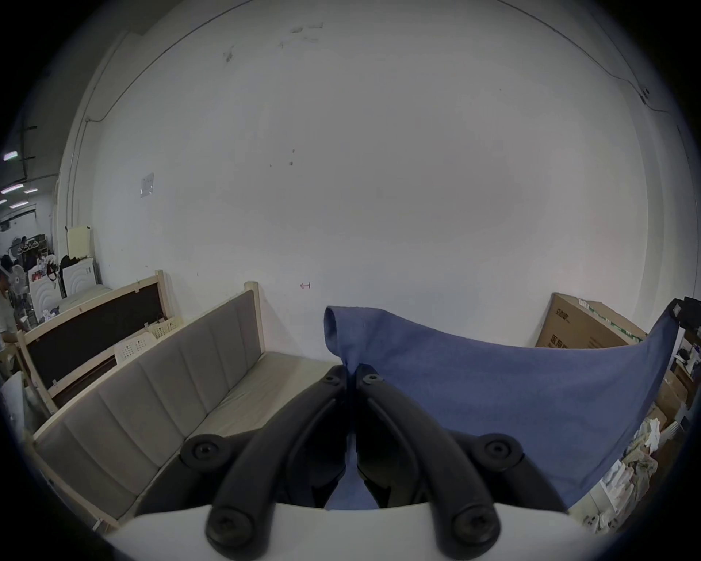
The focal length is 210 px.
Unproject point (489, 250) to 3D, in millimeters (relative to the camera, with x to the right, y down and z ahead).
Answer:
(591, -132, 754)

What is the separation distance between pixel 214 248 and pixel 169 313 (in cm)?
73.3

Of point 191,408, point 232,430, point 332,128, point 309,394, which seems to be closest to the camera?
point 309,394

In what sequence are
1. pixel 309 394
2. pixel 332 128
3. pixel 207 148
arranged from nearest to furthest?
pixel 309 394 < pixel 332 128 < pixel 207 148

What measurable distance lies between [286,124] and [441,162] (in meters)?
0.694

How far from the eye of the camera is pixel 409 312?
887 millimetres

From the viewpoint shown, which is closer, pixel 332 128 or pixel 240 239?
pixel 332 128

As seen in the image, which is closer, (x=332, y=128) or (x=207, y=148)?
(x=332, y=128)

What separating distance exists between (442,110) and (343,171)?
51.9cm

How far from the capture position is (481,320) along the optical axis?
0.840 meters

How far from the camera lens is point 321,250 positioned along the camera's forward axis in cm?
87.6

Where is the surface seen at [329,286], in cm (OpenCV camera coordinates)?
(-9.4, 2.3, 91.3)

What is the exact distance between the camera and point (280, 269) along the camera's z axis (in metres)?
0.929

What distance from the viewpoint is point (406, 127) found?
0.676 meters

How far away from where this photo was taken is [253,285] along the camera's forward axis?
94.5 cm

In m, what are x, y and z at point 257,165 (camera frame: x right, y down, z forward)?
(-0.432, -0.537, 0.807)

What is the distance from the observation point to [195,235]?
3.132 feet

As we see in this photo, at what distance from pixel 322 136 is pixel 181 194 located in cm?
91.3

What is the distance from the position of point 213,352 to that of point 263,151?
0.888m

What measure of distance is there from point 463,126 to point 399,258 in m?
0.649

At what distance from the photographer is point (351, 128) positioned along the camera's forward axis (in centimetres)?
71.2

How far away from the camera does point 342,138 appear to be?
73.0 cm

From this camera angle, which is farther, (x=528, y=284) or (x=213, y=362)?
(x=528, y=284)
